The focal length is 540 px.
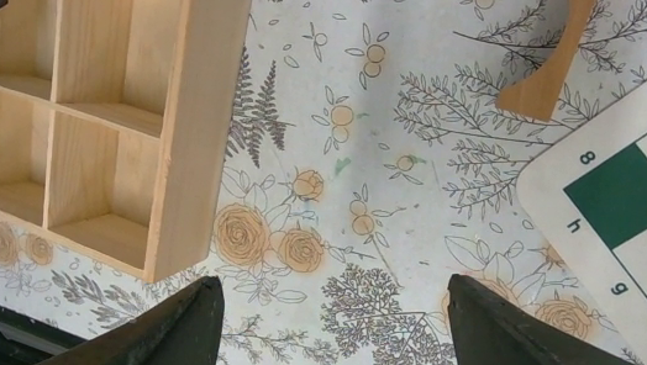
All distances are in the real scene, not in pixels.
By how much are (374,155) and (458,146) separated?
45 millimetres

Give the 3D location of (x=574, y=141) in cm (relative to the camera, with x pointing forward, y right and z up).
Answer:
(24.9, 11.8, 1.9)

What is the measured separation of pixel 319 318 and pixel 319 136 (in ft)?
0.357

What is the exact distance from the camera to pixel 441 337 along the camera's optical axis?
0.949ft

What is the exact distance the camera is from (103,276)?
0.378 m

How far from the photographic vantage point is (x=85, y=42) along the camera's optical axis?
30.5 centimetres

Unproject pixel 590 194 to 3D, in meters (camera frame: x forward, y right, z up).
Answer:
(0.250, 0.127, -0.006)

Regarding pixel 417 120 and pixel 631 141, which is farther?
pixel 417 120

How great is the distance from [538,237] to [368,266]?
0.303ft

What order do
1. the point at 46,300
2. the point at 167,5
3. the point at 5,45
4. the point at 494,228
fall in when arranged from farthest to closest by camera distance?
the point at 46,300 → the point at 5,45 → the point at 167,5 → the point at 494,228

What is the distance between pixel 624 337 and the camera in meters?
0.253

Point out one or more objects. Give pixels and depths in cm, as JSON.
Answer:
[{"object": "tray", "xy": [105, 82], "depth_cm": 32.6}, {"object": "curved wooden block", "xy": [576, 22], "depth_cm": 22.3}]

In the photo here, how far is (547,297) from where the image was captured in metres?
0.265

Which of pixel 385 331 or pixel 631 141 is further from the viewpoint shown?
pixel 385 331

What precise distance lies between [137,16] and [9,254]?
0.714ft

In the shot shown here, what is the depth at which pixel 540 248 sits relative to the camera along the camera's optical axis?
10.36 inches

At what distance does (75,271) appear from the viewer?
0.387 m

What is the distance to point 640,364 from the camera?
0.825 ft
